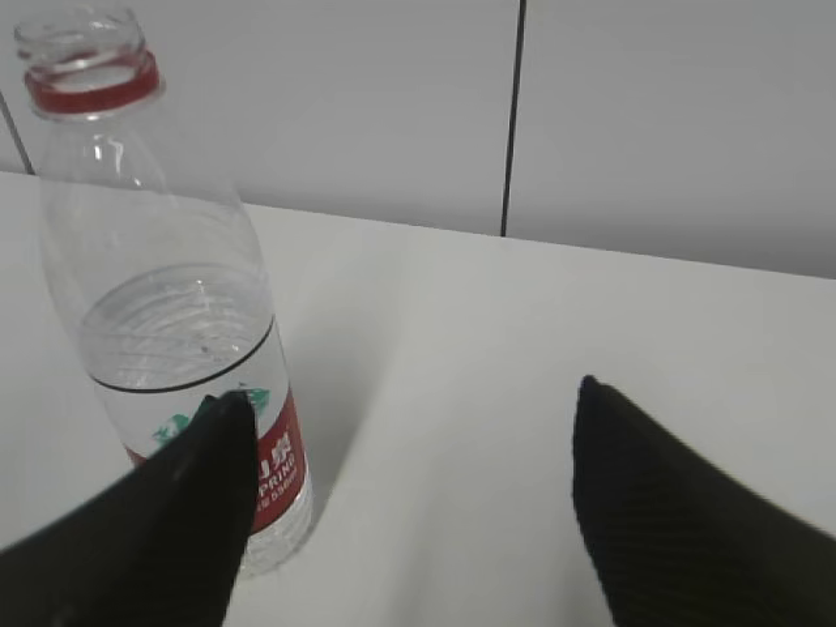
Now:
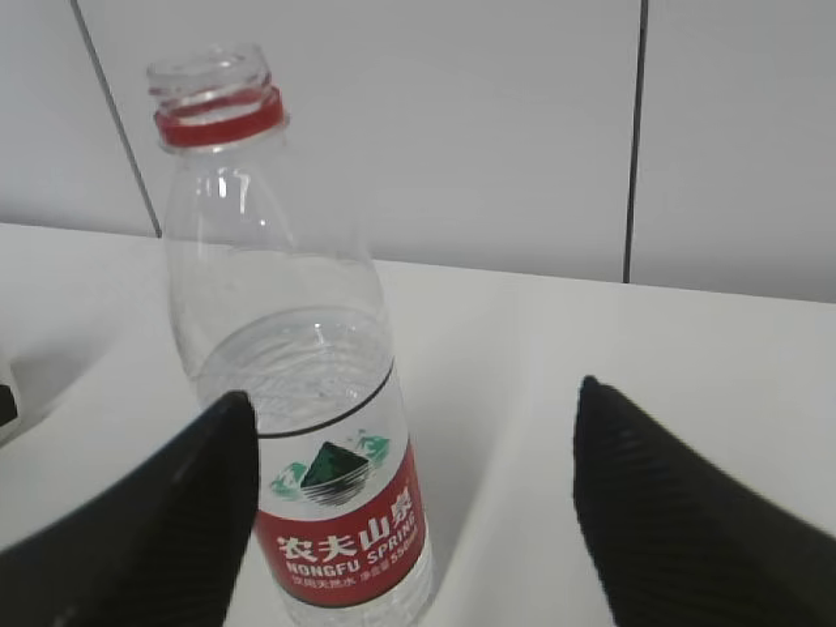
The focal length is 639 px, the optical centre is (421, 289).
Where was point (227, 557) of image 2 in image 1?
on the gripper
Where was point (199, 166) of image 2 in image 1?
[73, 131]
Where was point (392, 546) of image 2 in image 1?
[273, 486]
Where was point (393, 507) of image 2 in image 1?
[274, 451]
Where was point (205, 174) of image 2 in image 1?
[80, 140]
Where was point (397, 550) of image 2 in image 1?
[278, 489]
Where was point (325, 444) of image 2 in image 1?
[207, 397]
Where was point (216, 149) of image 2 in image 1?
[90, 117]
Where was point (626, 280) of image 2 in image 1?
[503, 233]
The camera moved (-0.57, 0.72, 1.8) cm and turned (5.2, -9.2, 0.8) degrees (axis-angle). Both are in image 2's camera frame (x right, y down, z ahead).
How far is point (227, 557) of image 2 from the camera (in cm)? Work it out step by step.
In image 1: it moves with the camera, so can't triangulate
Estimated depth: about 9.9 cm
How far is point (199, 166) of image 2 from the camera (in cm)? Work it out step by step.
In image 1: (73, 131)
Lens distortion: small
With the camera's turn undone = (73, 131) rotated by (-5.2, 9.2, -0.8) degrees = (199, 204)
Disparity in y = 204 - 166 = 38 px
Pixels from centre = 204 - 289 = -85 px
Depth = (focal length * move down - pixels from centre * move ahead) / disparity = (639 * 0.72 - (-85) * 1.8) / 38 = (460.08 - (-153)) / 38 = 613.08 / 38 = 16.1 cm
